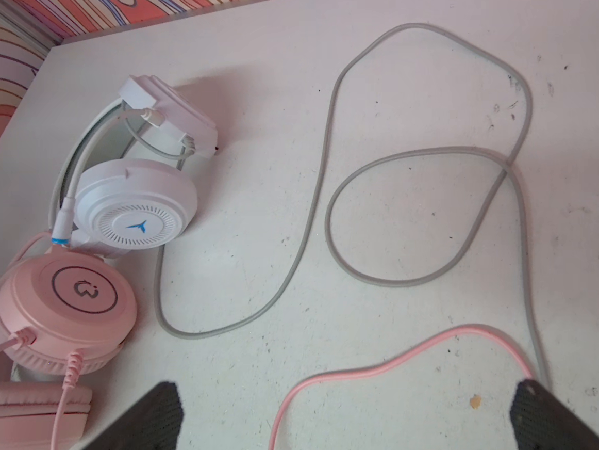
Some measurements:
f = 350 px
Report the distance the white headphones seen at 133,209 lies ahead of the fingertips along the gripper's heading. Approx. 0.20 metres.
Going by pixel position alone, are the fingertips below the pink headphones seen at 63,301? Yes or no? Yes.
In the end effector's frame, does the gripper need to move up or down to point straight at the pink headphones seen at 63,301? Down.
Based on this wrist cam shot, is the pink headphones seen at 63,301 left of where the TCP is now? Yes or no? Yes.
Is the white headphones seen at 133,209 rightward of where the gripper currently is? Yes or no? No.
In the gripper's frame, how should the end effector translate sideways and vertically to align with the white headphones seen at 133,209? 0.18 metres left; 0.05 metres down.
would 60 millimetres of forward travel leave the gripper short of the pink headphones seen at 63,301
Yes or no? Yes.
